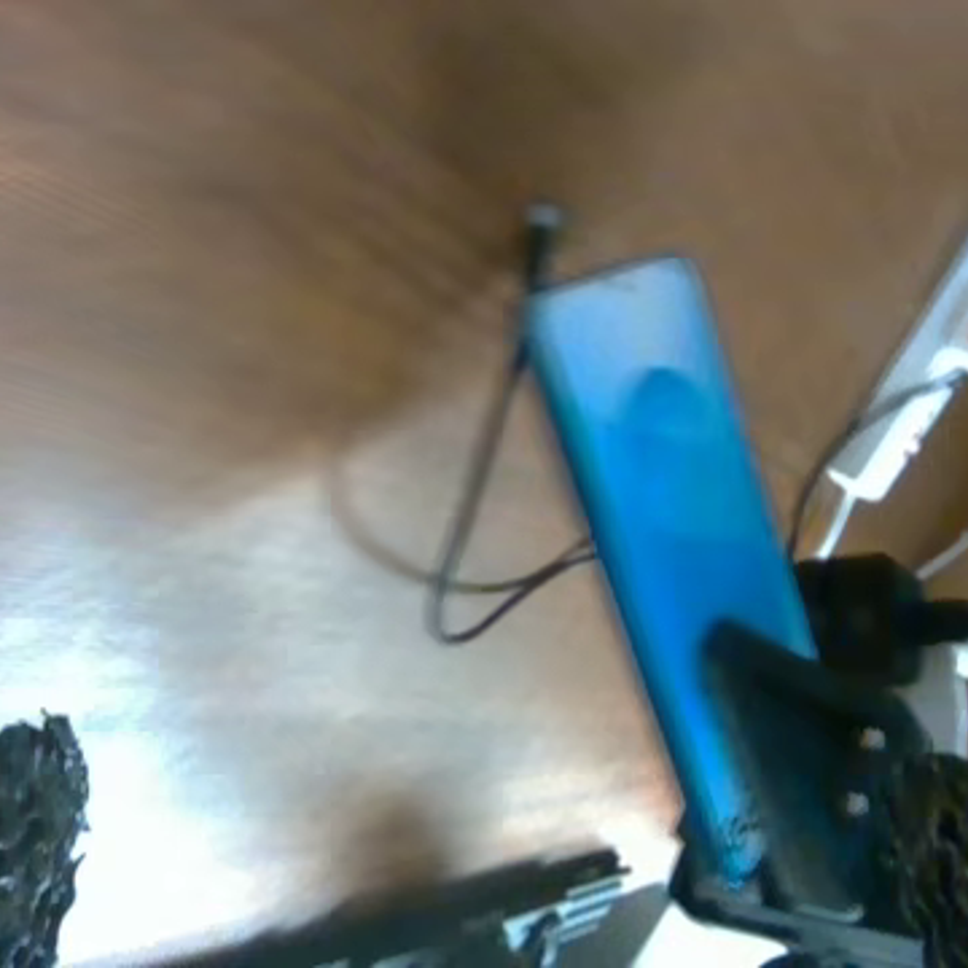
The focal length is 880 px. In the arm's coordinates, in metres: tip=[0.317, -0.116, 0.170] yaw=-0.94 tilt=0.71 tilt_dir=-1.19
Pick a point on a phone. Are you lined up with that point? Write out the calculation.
Phone: pixel (625, 353)
Spot straight below the gripper: (12, 278)
Gap right in the picture ≈ 0.113 m
Gap up in the picture ≈ -0.017 m
Picture right, in the arm's axes = (cos(yaw), sin(yaw)) = (cos(-0.94), sin(-0.94)) = (0.590, -0.808)
Picture up, in the arm's axes = (-sin(yaw), cos(yaw)) = (0.808, 0.590)
Move = gap right × picture right + gap up × picture up = 0.113 × (0.590, -0.808) + (-0.017) × (0.808, 0.590) = (0.053, -0.101) m
Target = tip + move = (0.317, -0.116) + (0.053, -0.101) = (0.370, -0.217) m
Length of the move = √(0.053² + (-0.101)²) = 0.114 m
Lined up (within 0.02 m)? 0.114 ≥ 0.02, so no
